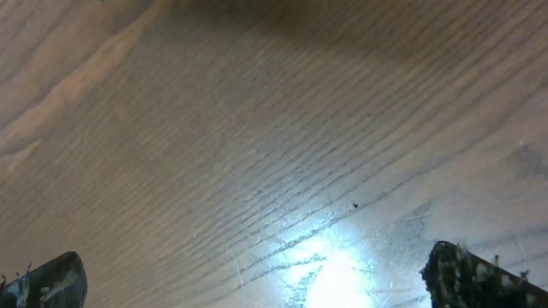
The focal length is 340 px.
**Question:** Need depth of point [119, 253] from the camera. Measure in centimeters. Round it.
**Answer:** About 24 centimeters.

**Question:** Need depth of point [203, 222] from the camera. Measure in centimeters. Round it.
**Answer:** About 23 centimeters.

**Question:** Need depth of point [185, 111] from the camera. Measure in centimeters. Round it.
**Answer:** About 21 centimeters.

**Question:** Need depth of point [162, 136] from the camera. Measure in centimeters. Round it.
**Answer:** About 22 centimeters.

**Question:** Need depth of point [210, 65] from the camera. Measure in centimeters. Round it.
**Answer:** About 21 centimeters.

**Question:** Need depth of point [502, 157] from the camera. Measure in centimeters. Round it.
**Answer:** About 20 centimeters.

